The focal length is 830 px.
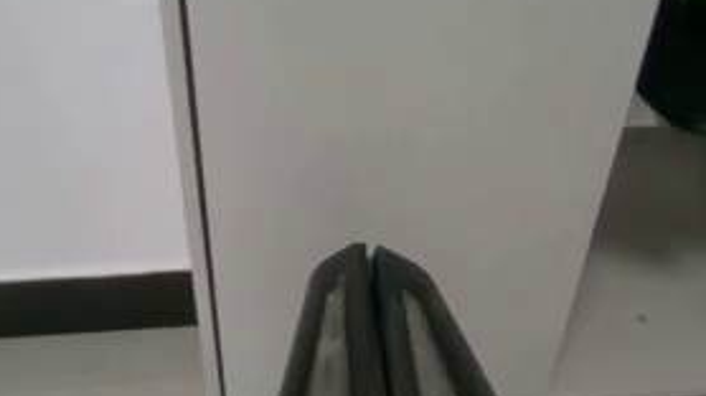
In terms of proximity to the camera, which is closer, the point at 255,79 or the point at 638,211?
the point at 255,79

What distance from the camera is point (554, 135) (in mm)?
417

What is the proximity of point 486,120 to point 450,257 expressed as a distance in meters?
0.081

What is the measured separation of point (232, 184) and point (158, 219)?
276 mm

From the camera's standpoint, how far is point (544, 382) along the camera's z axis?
51.7cm

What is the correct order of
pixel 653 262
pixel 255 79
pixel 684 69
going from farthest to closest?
1. pixel 653 262
2. pixel 684 69
3. pixel 255 79

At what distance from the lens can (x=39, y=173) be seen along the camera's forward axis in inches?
24.22

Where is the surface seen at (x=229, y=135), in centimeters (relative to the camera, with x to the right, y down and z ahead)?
(-5.6, -2.7, 38.0)

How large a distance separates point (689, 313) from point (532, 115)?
24.2 centimetres

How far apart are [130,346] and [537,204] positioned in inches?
15.24

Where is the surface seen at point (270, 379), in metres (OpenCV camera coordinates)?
(-0.049, 0.106, 0.476)

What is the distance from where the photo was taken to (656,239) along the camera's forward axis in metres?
0.623

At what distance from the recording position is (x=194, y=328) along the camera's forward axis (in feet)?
2.295

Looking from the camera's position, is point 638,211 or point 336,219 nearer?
point 336,219

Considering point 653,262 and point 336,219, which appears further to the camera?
point 653,262

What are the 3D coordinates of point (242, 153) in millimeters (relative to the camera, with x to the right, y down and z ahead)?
(-51, -20, 387)

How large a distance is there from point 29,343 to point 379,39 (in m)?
0.456

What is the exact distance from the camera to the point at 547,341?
49.5 cm

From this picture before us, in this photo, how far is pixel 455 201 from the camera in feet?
1.406

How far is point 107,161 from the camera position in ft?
2.032

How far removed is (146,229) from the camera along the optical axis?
65.5cm

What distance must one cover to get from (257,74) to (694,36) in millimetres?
275

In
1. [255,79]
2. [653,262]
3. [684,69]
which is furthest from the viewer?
[653,262]
